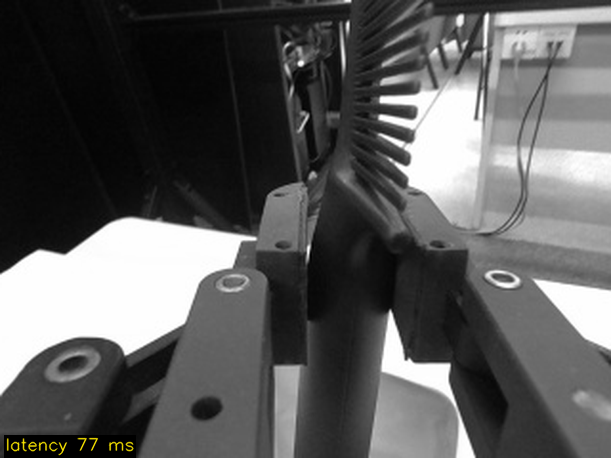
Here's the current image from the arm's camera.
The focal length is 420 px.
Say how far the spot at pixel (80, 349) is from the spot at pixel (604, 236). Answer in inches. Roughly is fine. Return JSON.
{"estimate_in": 64}
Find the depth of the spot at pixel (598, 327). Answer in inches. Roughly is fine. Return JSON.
{"estimate_in": 12}
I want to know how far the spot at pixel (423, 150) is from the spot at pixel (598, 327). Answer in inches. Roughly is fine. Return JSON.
{"estimate_in": 73}
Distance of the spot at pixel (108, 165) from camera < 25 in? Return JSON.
{"estimate": false}
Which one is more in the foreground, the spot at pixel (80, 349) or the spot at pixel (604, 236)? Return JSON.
{"estimate": "spot at pixel (80, 349)"}
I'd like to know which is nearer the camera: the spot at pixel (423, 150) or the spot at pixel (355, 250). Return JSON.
{"estimate": "spot at pixel (355, 250)"}
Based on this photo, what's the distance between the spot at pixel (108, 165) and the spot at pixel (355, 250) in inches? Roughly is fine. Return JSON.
{"estimate_in": 53}
